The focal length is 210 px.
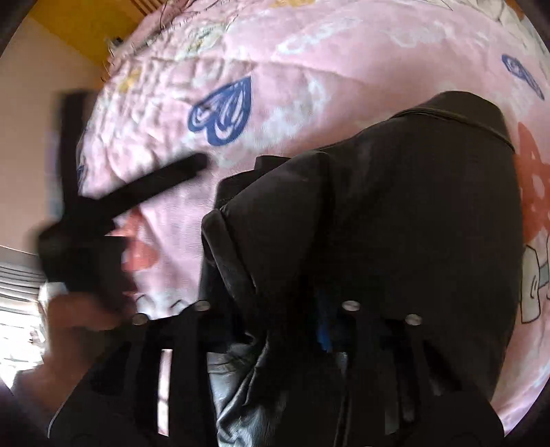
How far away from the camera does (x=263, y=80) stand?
32.9 centimetres

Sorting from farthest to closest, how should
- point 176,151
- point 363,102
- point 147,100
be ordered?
point 147,100
point 176,151
point 363,102

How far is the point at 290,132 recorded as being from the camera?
0.931ft

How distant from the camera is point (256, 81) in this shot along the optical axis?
1.097ft

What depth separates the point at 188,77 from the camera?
427 mm

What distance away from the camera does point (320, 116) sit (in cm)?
27.5

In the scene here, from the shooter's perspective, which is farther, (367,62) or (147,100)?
(147,100)

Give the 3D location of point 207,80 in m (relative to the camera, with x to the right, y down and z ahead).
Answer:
(-0.152, -0.292, 0.387)

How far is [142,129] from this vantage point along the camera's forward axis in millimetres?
426

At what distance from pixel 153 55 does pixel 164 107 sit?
512 millimetres

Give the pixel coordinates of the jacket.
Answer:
[395, 224]

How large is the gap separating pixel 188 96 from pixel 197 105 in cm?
5.8

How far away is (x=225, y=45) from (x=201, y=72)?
115 millimetres

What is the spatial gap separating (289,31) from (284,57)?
11.8 centimetres

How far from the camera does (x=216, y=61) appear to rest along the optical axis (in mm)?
406

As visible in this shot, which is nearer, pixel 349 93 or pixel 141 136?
pixel 349 93

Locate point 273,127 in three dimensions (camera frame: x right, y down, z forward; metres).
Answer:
(-0.004, -0.125, 0.295)

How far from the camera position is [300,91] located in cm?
29.6
